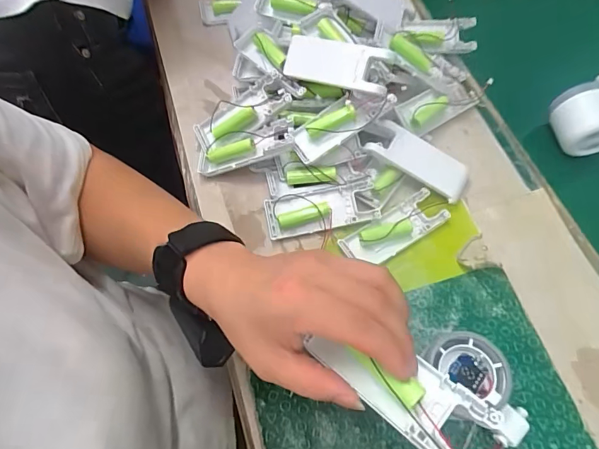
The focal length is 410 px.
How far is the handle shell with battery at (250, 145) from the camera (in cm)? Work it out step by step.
Edge pixels: (197, 167), (293, 131)
Actual size: about 10.1 cm
Apparent size = sqrt((293 - 197)^2 + (167 - 131)^2) = 103 px
Depth = focal length * actual size / apparent size = 410 * 10.1 / 103 = 40.2 cm
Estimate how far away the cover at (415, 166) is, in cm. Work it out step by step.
Edge pixels: (365, 128), (465, 188)
Actual size: about 11.3 cm
Apparent size = sqrt((465 - 365)^2 + (188 - 128)^2) = 117 px
Depth = focal length * actual size / apparent size = 410 * 11.3 / 117 = 39.6 cm
